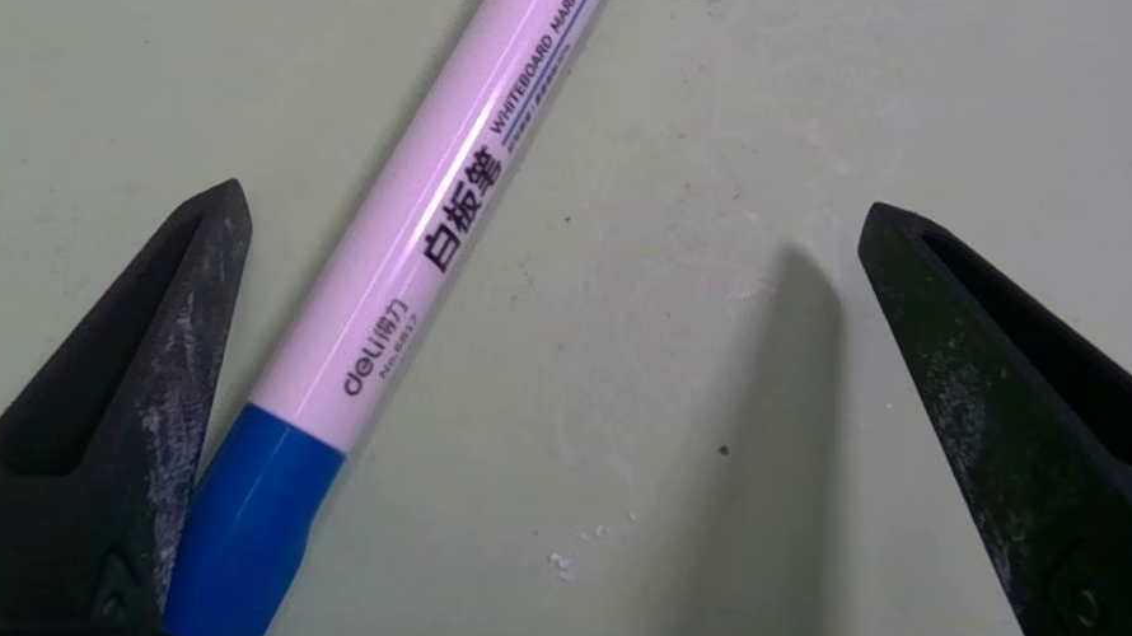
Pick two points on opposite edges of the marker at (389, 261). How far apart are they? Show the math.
Real size ≈ 1.4 cm
Edges: (342, 236), (443, 290)
Size in pixels = sqrt((443 - 342)^2 + (290 - 236)^2) = 115 px
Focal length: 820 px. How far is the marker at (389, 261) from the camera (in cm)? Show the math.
Depth = focal length * real size / size in pixels = 820 * 1.4 / 115 = 10.0 cm
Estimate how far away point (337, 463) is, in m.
0.100
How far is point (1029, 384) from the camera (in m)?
0.082
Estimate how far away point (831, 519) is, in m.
0.112
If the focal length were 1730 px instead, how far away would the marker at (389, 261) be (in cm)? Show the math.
Depth = focal length * real size / size in pixels = 1730 * 1.4 / 115 = 21.1 cm
